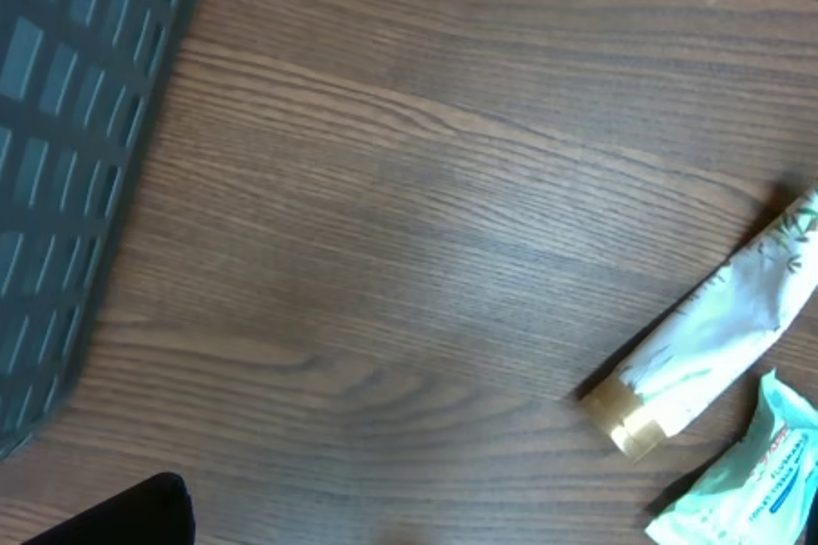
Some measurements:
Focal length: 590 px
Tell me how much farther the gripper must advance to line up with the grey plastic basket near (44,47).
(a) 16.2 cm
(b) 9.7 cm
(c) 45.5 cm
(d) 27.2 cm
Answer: a
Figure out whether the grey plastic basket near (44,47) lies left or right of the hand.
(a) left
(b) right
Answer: a
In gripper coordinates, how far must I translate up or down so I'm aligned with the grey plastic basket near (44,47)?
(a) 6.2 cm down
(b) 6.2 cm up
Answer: b
